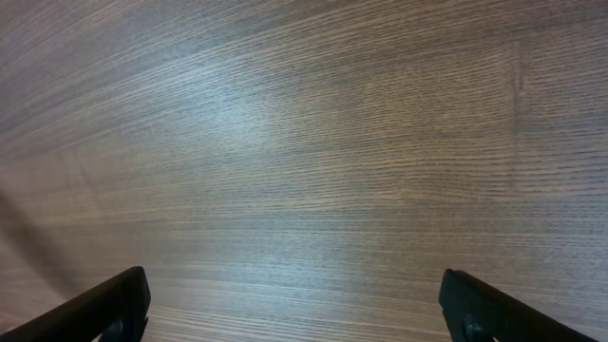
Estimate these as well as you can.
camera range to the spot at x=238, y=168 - 285 mm
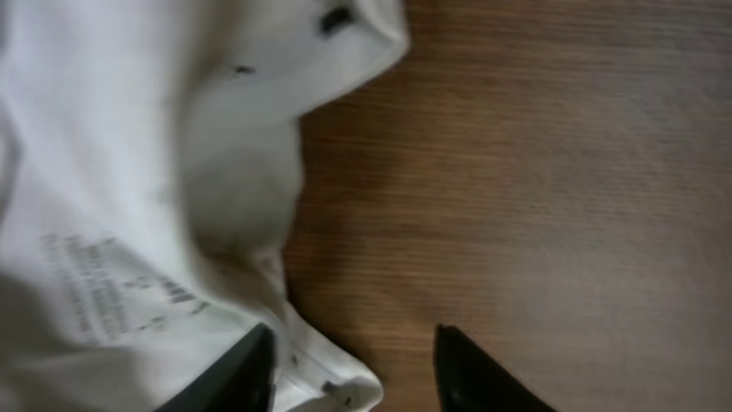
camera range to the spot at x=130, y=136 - 98 mm
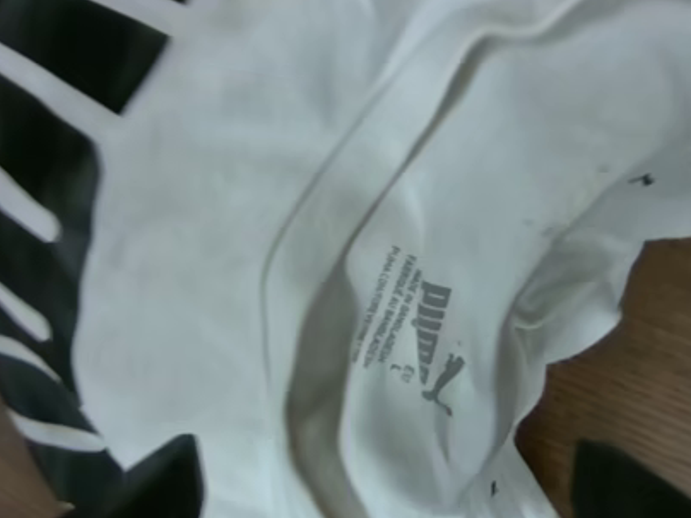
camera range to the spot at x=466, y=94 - 120 mm
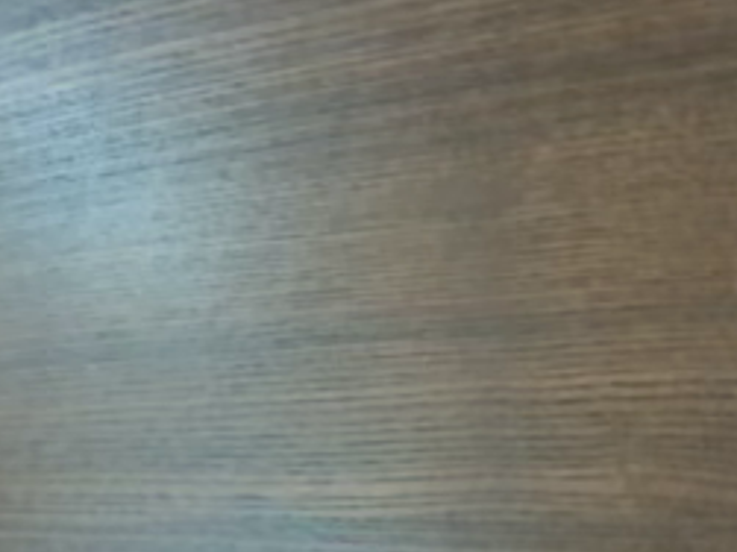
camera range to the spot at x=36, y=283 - 291 mm
